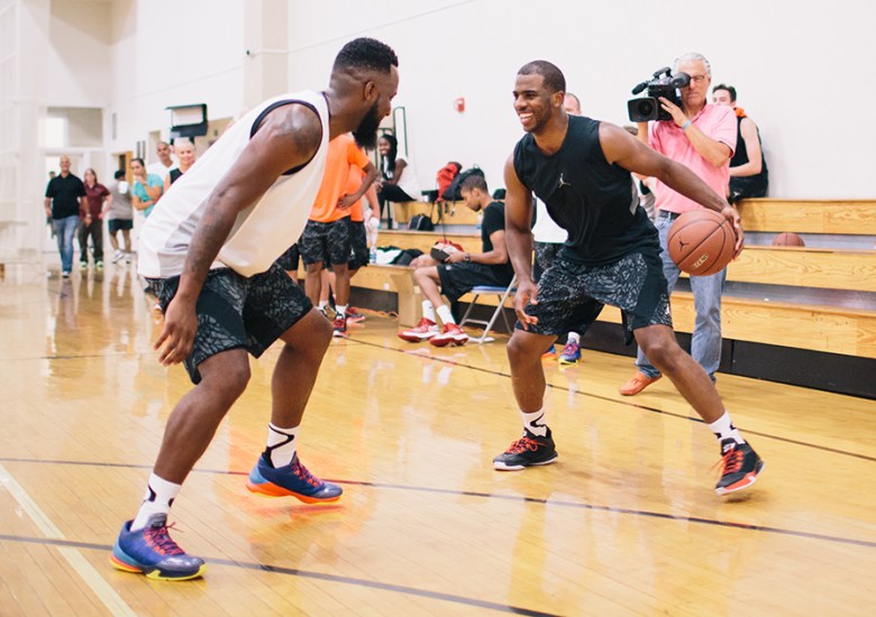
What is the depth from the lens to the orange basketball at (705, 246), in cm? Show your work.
Opposite edges: (667, 242), (736, 242)
Real size across the line of sight ~ 28.8 cm
Size in the image = 736 - 667 = 69 px
Focal length ~ 990 px
Distance = focal length * real size / size in the image = 990 * 28.8 / 69 = 413.2 cm
